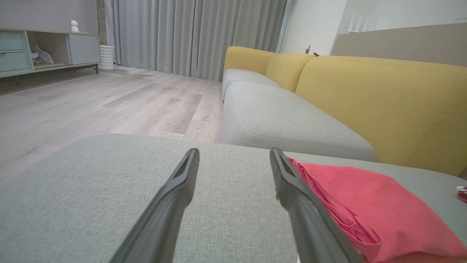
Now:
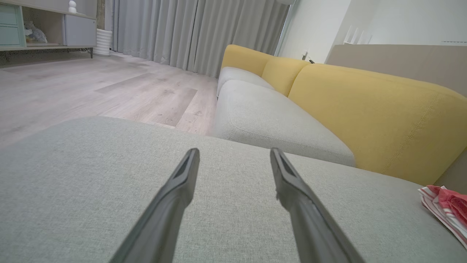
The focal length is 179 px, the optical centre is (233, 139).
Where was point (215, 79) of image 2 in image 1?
[219, 82]
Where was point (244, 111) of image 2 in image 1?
[253, 113]
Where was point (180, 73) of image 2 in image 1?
[184, 80]
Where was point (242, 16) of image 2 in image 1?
[240, 17]
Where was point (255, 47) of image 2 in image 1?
[256, 46]
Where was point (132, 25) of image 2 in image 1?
[133, 38]
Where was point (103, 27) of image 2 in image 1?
[106, 42]
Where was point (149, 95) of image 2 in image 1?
[156, 105]
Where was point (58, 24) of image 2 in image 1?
[62, 44]
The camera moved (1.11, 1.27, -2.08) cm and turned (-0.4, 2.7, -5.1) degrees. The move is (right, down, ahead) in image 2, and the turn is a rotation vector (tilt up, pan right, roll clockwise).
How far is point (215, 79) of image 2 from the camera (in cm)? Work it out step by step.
Same point in image 1: (219, 82)
Lens distortion: small
Without the rotation = (219, 82) rotated by (0.4, -2.7, 5.1) degrees = (216, 79)
Disparity in x = 216 - 215 = 1 px, too small to triangulate
Estimated depth ≈ 327.0 cm
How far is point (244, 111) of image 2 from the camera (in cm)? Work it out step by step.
Same point in image 1: (253, 113)
Lens distortion: small
Without the rotation = (253, 113) rotated by (0.4, -2.7, 5.1) degrees = (247, 113)
Disparity in x = 247 - 244 = 3 px, too small to triangulate
Estimated depth ≈ 73.3 cm
